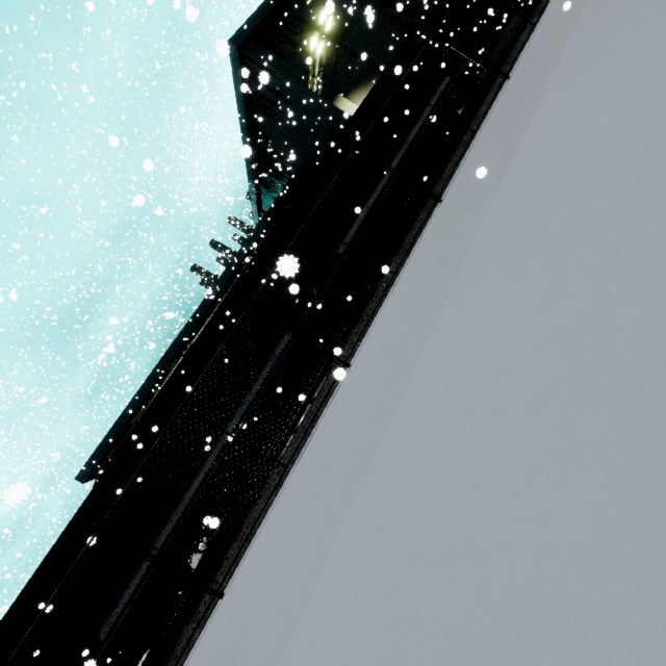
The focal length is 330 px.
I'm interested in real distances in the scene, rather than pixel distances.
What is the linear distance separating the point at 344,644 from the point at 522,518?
2.79 feet

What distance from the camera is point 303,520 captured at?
135 inches

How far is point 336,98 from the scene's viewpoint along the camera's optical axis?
74.8 feet

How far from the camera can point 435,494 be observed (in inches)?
45.0

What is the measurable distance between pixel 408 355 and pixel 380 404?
0.62 metres

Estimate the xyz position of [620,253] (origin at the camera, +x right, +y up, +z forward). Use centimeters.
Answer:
(82, 23, 95)

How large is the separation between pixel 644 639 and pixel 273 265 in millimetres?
13080

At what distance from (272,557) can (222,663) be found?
0.95 meters

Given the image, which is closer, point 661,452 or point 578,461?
point 661,452

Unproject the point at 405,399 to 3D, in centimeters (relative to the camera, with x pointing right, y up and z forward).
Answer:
(42, -39, 195)

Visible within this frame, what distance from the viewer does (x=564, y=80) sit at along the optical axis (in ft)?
8.48

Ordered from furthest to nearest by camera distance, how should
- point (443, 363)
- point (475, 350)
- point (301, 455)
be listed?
point (301, 455)
point (443, 363)
point (475, 350)

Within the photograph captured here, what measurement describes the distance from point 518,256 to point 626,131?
57 centimetres

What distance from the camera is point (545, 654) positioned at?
1.93ft

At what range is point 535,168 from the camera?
2.07 m

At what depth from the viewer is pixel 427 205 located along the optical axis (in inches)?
320

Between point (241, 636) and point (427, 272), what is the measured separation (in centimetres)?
446

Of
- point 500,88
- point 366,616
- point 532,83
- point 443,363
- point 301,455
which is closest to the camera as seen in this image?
point 366,616

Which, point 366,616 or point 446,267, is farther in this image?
point 446,267

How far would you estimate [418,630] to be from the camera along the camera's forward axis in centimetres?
88

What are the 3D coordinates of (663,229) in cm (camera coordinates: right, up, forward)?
(85, 27, 86)

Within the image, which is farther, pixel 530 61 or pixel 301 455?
pixel 530 61

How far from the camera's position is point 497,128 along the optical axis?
697 cm
